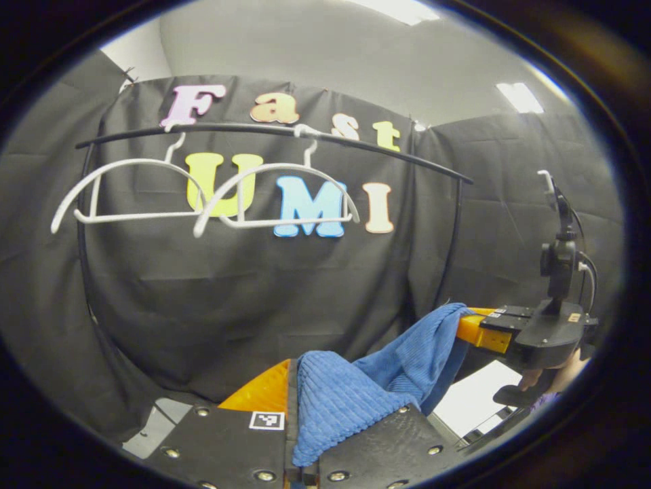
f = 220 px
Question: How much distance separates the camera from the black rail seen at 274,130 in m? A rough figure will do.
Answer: 0.32 metres.

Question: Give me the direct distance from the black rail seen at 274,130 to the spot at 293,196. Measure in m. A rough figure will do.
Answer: 0.69 metres.

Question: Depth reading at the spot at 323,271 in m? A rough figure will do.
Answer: 1.09 metres.

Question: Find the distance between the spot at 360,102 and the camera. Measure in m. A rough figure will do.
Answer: 1.03 metres.

